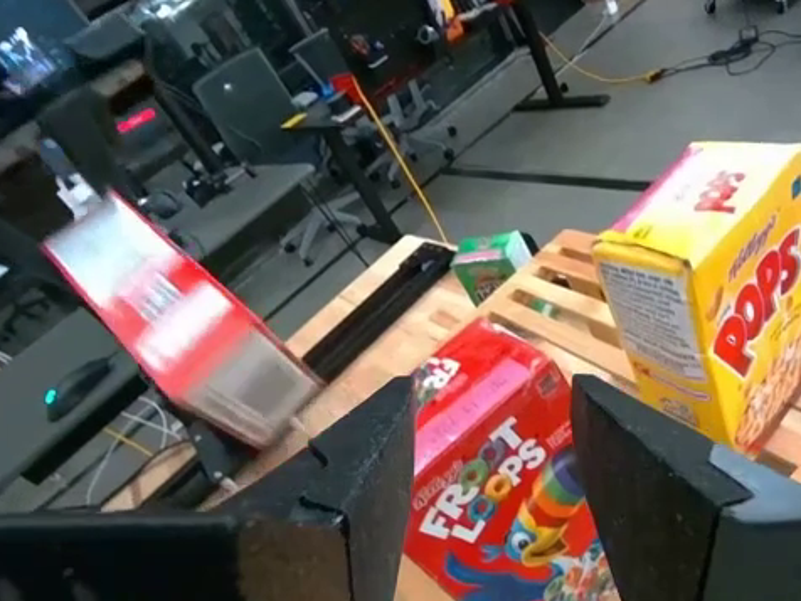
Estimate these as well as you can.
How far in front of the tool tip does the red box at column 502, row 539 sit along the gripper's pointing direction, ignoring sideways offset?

4.8 centimetres

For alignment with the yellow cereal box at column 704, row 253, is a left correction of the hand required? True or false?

false

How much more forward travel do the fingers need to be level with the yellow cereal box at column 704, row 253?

7.1 centimetres

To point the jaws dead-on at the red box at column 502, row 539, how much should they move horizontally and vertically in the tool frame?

right 0.8 centimetres / down 8.4 centimetres

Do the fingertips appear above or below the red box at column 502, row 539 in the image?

above

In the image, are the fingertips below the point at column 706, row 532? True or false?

false

